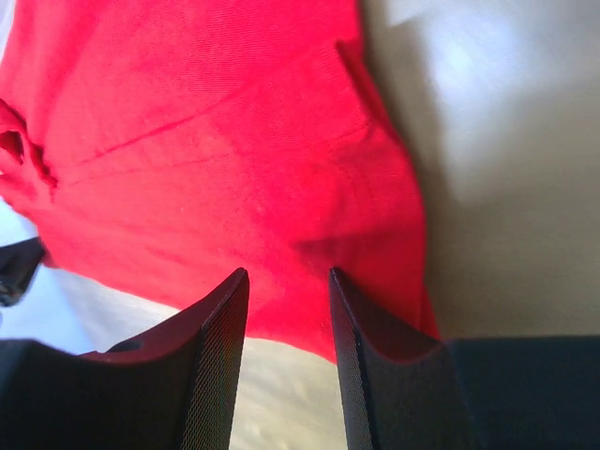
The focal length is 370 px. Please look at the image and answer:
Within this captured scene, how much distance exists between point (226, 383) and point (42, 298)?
0.800m

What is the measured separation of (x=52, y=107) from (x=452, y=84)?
300 millimetres

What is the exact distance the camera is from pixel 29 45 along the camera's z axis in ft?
0.833

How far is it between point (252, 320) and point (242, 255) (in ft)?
0.123

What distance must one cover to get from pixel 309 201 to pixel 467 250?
58mm

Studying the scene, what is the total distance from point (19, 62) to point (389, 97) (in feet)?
1.037

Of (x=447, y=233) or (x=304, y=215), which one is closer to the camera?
(x=447, y=233)

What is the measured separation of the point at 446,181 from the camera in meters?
0.103

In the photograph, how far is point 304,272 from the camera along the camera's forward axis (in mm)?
160

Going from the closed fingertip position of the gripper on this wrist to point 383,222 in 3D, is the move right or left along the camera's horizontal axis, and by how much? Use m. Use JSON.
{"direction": "right", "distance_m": 0.033}

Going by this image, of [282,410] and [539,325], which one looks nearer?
[539,325]

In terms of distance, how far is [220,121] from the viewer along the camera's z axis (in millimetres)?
154

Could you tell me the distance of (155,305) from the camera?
1.062 ft

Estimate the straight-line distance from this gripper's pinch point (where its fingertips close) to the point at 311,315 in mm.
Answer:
31

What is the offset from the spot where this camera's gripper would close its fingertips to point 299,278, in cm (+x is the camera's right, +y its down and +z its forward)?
(0.5, 0.4, 1.6)

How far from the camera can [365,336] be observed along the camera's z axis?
0.261ft

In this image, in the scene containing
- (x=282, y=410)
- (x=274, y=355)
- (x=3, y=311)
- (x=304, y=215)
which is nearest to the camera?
(x=304, y=215)

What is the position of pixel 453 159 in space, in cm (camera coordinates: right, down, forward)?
(4.1, -1.8, 9.9)

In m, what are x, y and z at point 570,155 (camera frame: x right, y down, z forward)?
(0.060, -0.016, 0.081)

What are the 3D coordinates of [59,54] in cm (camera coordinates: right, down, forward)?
(-15.1, -10.7, 22.6)

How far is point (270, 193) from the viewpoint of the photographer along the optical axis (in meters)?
0.153

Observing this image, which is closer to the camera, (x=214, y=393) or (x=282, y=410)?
(x=214, y=393)

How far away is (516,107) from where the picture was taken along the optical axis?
8.5 centimetres

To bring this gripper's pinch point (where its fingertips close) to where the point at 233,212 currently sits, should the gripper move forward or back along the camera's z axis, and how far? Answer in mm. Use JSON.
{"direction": "forward", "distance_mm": 27}

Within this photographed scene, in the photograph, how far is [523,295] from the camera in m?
0.102

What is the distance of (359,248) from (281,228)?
3.9cm

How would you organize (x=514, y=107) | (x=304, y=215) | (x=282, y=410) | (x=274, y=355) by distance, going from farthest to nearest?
(x=282, y=410) > (x=274, y=355) > (x=304, y=215) > (x=514, y=107)
